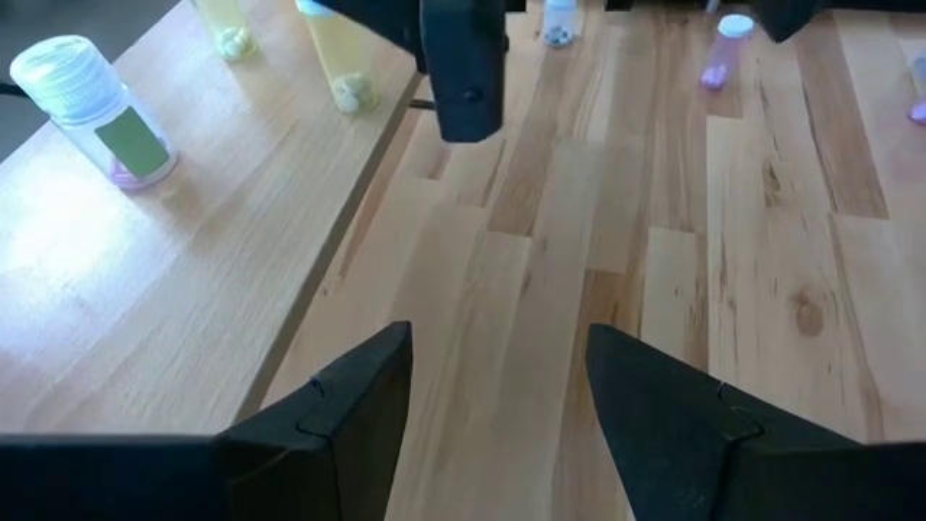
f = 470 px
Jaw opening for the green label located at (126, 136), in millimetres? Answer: I'd say 19 millimetres.
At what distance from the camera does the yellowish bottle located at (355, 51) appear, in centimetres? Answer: About 24.5 centimetres.
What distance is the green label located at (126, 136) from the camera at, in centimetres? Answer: 20.5 centimetres, roughly.
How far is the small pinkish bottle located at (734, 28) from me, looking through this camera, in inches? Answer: Somewhere near 16.1 inches.
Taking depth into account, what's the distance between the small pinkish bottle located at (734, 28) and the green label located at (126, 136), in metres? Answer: Close to 0.463 metres.
